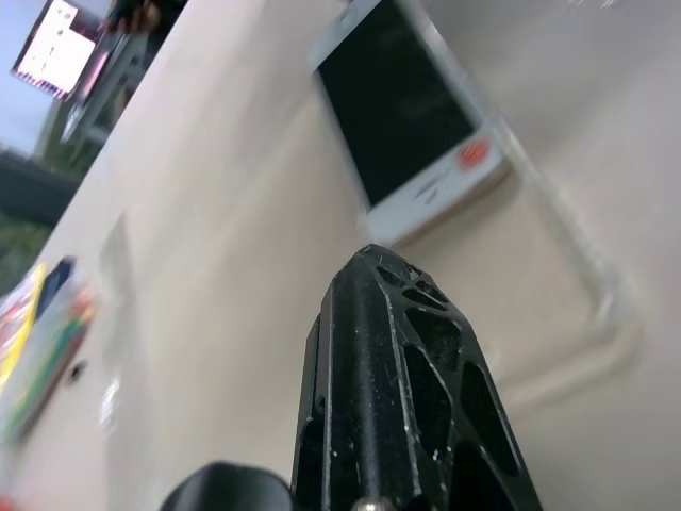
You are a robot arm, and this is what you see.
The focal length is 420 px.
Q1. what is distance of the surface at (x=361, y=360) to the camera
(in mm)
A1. 62 mm

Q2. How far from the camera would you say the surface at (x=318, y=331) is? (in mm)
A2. 81 mm

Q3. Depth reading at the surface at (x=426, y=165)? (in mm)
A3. 142 mm

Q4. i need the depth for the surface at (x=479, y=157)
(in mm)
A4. 131 mm

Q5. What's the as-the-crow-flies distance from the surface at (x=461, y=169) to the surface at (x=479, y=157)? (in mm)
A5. 7 mm

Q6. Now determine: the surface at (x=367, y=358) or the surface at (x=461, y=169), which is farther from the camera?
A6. the surface at (x=461, y=169)

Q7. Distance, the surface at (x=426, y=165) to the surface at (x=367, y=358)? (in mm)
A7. 96 mm

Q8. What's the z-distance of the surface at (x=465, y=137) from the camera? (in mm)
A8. 135 mm

